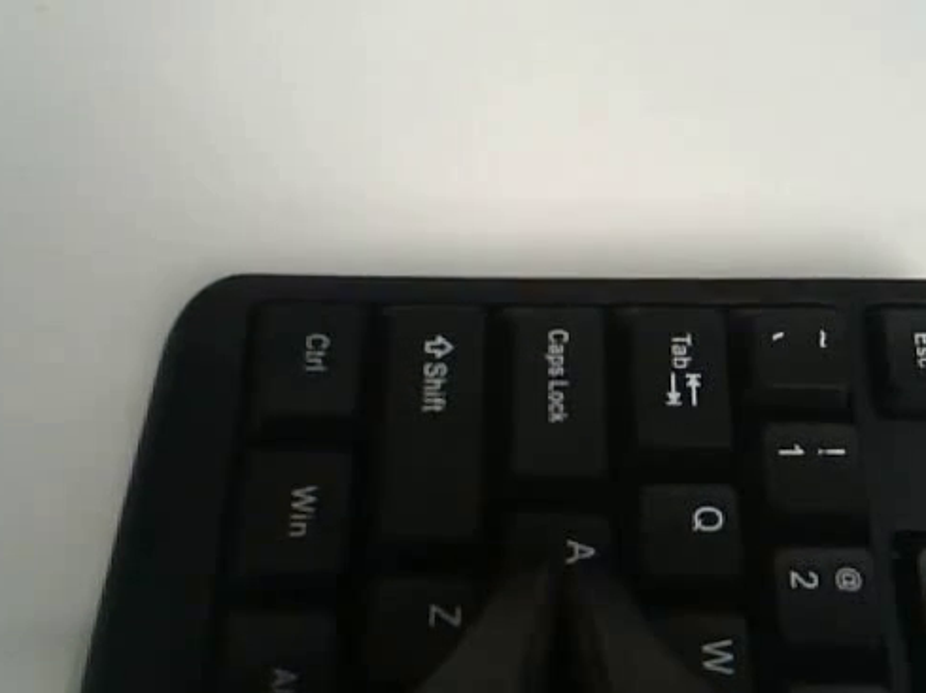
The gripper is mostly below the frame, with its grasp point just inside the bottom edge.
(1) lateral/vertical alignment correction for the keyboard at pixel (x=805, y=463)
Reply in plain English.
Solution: Move the gripper 1.4 inches right and 0.8 inches up.
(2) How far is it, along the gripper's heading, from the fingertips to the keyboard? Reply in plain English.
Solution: Still 0.9 inches.
